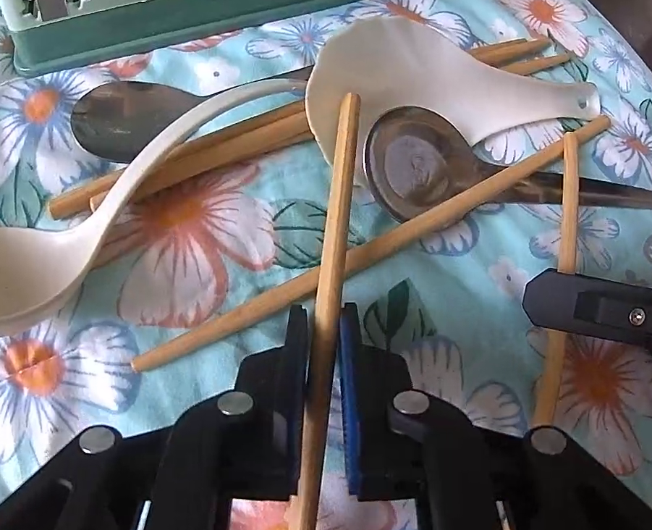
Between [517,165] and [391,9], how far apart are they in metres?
0.099

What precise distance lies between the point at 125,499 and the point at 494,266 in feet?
0.457

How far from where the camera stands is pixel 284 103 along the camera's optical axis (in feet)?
0.527

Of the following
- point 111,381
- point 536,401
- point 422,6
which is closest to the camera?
point 111,381

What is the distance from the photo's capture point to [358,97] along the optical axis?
13.8cm

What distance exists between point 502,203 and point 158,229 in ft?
0.426

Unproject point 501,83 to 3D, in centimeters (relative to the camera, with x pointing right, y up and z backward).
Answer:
(7.4, 7.4, -16.4)

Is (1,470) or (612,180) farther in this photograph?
(612,180)

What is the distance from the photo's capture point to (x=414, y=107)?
6.02 inches

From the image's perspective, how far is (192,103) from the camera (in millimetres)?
154

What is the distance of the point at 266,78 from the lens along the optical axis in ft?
0.526

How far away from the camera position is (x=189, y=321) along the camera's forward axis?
0.408ft

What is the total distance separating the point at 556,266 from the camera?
0.528 ft

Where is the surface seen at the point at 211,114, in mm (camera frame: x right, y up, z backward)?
(-37, 47, -132)

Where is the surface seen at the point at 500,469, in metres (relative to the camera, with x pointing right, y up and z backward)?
(0.031, -0.038, -0.070)

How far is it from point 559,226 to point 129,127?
0.174m

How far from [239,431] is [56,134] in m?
0.126

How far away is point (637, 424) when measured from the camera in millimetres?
132

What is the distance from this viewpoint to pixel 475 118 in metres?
0.169

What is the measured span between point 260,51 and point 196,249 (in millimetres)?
90

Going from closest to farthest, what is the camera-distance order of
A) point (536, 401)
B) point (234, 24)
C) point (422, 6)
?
point (536, 401) → point (234, 24) → point (422, 6)

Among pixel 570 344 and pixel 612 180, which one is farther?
pixel 612 180

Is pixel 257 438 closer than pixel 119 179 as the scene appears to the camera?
Yes
